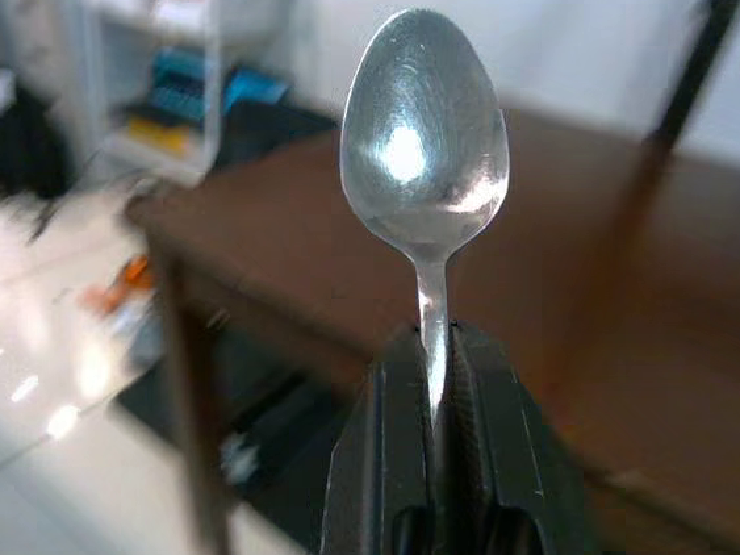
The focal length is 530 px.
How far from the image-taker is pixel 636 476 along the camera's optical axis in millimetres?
262

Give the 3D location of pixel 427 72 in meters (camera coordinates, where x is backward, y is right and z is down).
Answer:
(-0.127, 0.014, -0.049)

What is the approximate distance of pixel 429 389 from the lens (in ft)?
0.295

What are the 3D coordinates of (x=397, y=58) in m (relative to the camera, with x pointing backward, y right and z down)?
(-0.129, 0.007, -0.054)

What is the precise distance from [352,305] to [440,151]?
0.800 feet

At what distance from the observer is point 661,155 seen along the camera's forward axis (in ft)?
2.807

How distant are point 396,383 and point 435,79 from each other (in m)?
0.079

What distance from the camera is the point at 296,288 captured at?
14.65 inches

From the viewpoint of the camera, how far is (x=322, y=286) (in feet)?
1.237

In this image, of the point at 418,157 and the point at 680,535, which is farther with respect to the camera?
the point at 680,535

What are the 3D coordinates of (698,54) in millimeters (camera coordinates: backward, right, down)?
(-889, 560, -379)

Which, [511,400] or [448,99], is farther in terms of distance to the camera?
[448,99]

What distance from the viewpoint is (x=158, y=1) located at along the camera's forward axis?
4.742ft

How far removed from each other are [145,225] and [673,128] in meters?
0.947

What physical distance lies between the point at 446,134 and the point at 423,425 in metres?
0.072

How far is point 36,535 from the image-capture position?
2.889 feet

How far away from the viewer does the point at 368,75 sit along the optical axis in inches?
5.19

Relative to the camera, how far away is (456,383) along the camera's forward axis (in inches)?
3.49

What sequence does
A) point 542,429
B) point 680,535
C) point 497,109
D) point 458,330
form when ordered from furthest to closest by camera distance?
point 680,535, point 497,109, point 458,330, point 542,429

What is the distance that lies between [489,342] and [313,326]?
0.879 ft

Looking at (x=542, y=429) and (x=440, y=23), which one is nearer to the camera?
(x=542, y=429)

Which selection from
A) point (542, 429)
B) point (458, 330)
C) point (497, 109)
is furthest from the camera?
point (497, 109)

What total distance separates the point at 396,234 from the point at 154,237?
0.355 meters
